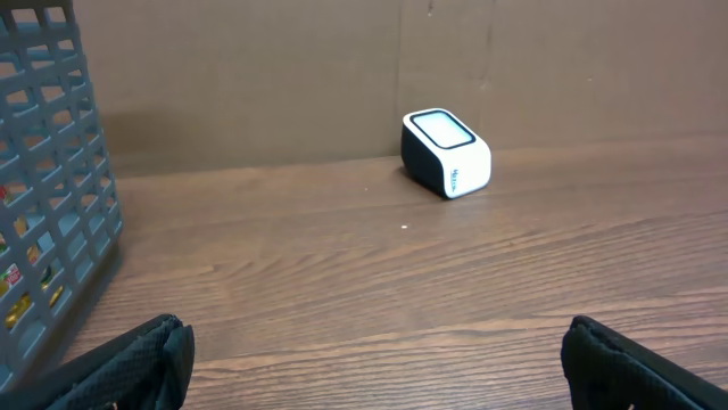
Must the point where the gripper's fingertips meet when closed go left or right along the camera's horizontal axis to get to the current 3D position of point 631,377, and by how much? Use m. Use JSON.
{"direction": "right", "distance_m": 0.052}

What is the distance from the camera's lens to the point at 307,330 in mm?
312

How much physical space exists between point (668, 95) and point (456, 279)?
0.619 meters

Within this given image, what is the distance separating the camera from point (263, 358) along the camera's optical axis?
28.8cm

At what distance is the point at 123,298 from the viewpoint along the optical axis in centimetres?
34.7

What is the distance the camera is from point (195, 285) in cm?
36.2

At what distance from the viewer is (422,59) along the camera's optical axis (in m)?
0.575

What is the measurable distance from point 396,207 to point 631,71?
1.662ft

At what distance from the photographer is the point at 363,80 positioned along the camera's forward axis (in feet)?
1.897

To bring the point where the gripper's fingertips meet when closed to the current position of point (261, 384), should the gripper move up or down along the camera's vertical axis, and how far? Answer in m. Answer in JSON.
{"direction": "down", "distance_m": 0.097}

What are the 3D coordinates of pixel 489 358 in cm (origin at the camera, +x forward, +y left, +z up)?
(28.6, -9.7, -11.8)

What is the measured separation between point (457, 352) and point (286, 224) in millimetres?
254

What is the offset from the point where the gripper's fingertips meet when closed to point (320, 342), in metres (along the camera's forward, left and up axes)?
(0.205, 0.036, -0.077)

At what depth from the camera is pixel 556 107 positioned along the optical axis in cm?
64.8

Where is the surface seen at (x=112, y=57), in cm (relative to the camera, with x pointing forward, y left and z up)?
(51.6, 35.7, 20.9)

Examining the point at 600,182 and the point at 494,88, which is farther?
the point at 494,88

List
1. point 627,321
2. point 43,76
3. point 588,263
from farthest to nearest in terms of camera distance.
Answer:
1. point 588,263
2. point 627,321
3. point 43,76

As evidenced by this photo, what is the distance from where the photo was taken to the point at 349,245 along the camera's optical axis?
417 mm

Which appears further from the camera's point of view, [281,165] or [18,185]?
[281,165]

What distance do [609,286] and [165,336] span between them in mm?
389

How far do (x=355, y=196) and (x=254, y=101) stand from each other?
0.224 meters

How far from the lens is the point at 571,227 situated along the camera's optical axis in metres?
0.438

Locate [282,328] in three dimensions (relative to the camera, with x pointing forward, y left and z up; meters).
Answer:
(0.314, 0.070, -0.104)

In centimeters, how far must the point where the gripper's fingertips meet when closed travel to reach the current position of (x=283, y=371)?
21.2

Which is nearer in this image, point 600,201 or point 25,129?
point 25,129

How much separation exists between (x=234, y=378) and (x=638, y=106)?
783 mm

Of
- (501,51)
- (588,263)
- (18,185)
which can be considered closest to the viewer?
(18,185)
